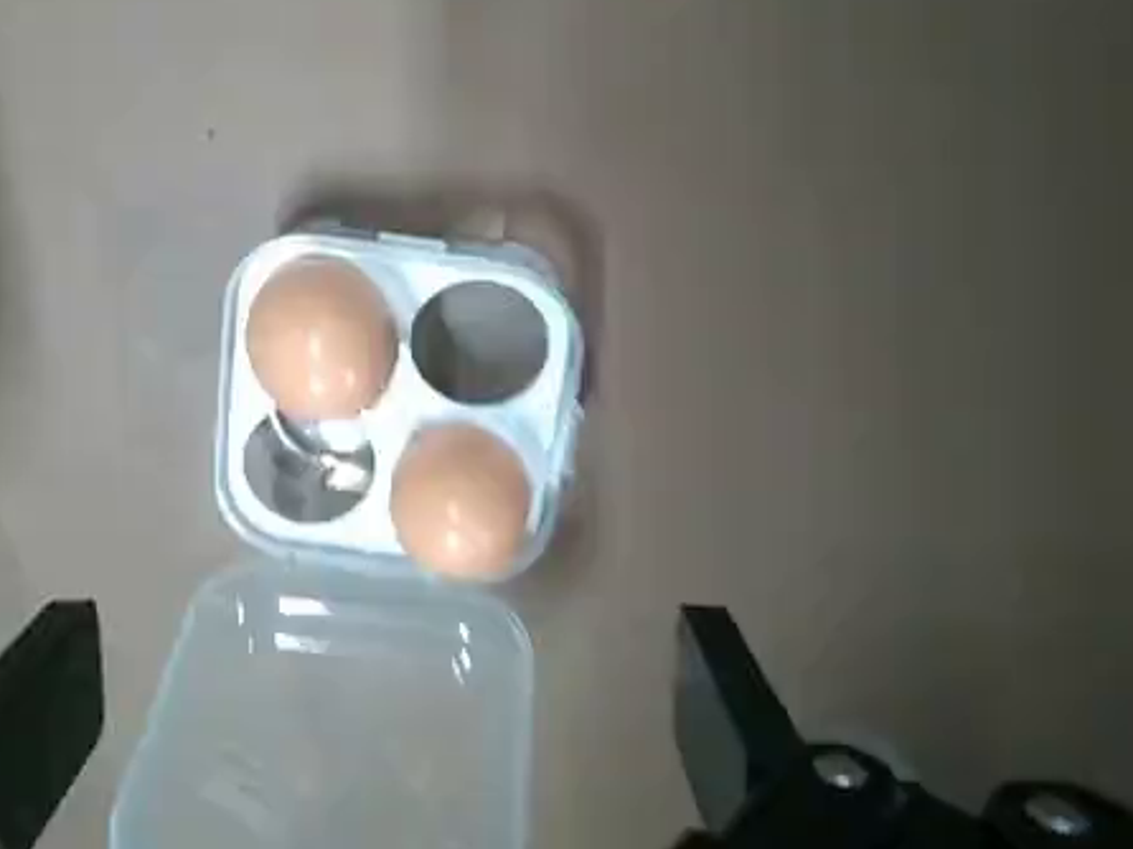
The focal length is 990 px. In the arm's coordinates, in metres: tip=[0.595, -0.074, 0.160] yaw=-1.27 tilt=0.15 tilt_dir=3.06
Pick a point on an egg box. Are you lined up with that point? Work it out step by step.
Egg box: at (489, 336)
Going straight down, the gripper lands at: (456, 332)
Offset right in the picture ≈ 0.010 m
Offset up in the picture ≈ -0.002 m
Picture right, in the arm's axes = (cos(yaw), sin(yaw)) = (cos(-1.27), sin(-1.27)) = (0.296, -0.955)
Picture up, in the arm's axes = (-sin(yaw), cos(yaw)) = (0.955, 0.296)
Move = offset right × picture right + offset up × picture up = 0.010 × (0.296, -0.955) + (-0.002) × (0.955, 0.296) = (0.001, -0.010) m
Target = tip + move = (0.595, -0.074) + (0.001, -0.010) = (0.596, -0.084) m
Distance to move = √(0.001² + (-0.010)²) = 0.010 m
Lined up (within 0.02 m)? 0.010 < 0.02, so yes
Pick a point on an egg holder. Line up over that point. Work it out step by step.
Egg holder: at (534, 420)
Going straight down, the gripper lands at: (456, 332)
Offset right in the picture ≈ 0.024 m
Offset up in the picture ≈ -0.023 m
Picture right, in the arm's axes = (cos(yaw), sin(yaw)) = (cos(-1.27), sin(-1.27)) = (0.296, -0.955)
Picture up, in the arm's axes = (-sin(yaw), cos(yaw)) = (0.955, 0.296)
Move = offset right × picture right + offset up × picture up = 0.024 × (0.296, -0.955) + (-0.023) × (0.955, 0.296) = (-0.015, -0.030) m
Target = tip + move = (0.595, -0.074) + (-0.015, -0.030) = (0.580, -0.104) m
Distance to move = √((-0.015)² + (-0.030)²) = 0.034 m
Lined up before the move (within 0.02 m)? 0.034 ≥ 0.02, so no
